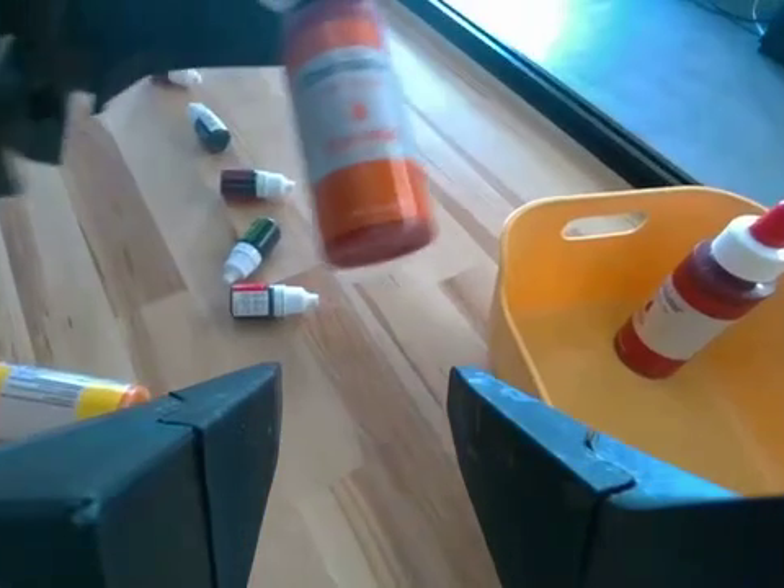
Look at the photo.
Which is nearer the right edge of the frame, the red bottle at 721,283 or the orange bottle at 350,56?
the red bottle

Which of the yellow-labelled bottle at 5,400 or the orange bottle at 350,56 could a straight wire from the camera reach only using the longer length?
the yellow-labelled bottle

Would the orange bottle at 350,56 have to shift left in the image to move horizontally toward the yellow-labelled bottle at 5,400?
yes

Once the picture is rotated 180 degrees, which would have the larger top-origin y pixel value, the nozzle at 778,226 or the yellow-labelled bottle at 5,400?
the nozzle

If this photo were rotated a quarter turn counterclockwise, would the yellow-labelled bottle at 5,400 end up below or above the nozzle?
below

Which half of the photo should I crop off to remove the nozzle, left or right?
right

